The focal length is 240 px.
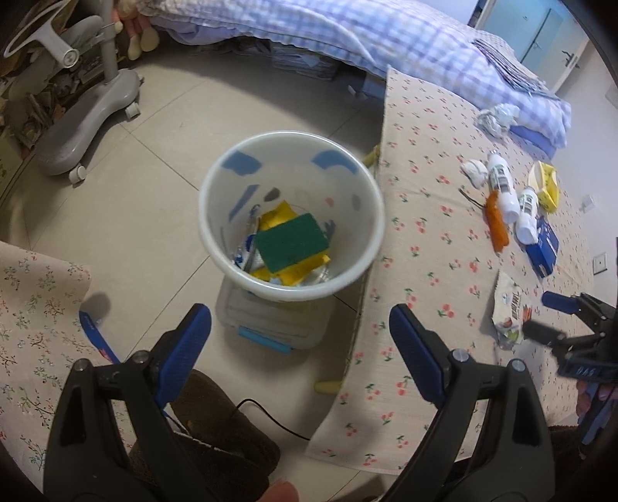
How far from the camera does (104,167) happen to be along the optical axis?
1.835ft

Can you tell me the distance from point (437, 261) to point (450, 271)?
1.7cm

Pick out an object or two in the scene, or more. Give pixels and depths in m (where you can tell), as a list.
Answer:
- clear box [270, 328]
- white bin [216, 185]: 0.228 m

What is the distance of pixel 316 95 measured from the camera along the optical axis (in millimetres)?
742

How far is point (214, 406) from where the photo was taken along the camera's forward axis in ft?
1.09

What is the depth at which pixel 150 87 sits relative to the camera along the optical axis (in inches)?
28.48

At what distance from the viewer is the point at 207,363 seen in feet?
1.37

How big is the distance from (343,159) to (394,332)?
0.21 metres

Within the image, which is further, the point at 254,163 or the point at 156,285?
the point at 156,285

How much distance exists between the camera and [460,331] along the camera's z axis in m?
0.17

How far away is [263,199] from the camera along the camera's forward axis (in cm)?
35.7

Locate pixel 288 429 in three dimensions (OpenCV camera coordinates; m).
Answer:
(-0.023, 0.393, 0.387)

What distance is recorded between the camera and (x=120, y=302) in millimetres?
434

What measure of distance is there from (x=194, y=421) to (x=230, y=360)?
15.9 cm

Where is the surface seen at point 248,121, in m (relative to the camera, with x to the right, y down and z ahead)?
(-0.158, -0.380, 0.661)

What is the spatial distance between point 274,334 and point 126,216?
1.645 feet

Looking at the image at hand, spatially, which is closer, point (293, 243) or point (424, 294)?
point (424, 294)

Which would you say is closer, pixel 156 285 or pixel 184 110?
pixel 156 285
